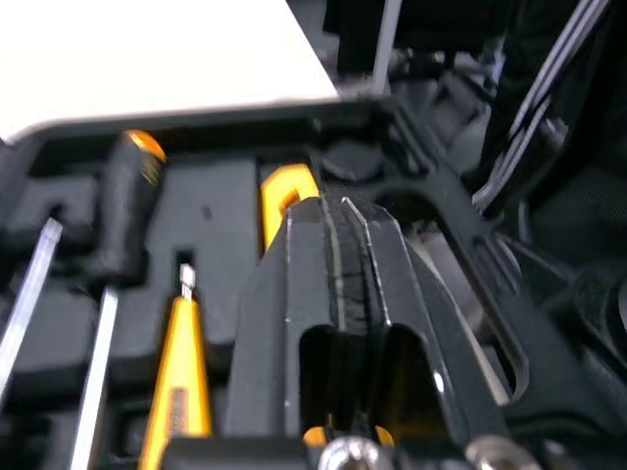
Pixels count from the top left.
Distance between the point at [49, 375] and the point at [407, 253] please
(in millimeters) 120
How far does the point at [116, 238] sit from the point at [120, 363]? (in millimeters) 55
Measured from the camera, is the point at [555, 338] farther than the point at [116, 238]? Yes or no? No.
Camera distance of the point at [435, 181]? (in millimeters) 182
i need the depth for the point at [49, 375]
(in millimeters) 120
